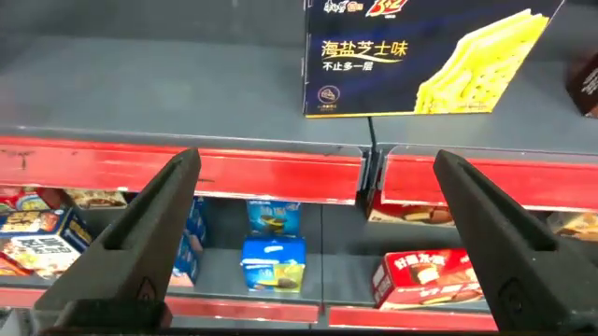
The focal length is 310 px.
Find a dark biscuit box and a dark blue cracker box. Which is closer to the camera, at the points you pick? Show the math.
Dark biscuit box: at (407, 56), depth ≈ 21.6 cm
Dark blue cracker box: at (273, 260), depth ≈ 46.0 cm
Comparison: 21.6 < 46.0
Closer to the camera: dark biscuit box
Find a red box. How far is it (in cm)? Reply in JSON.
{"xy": [422, 278], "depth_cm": 46.8}
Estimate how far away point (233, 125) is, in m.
0.244
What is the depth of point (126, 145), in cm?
23.2
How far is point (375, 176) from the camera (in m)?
0.243
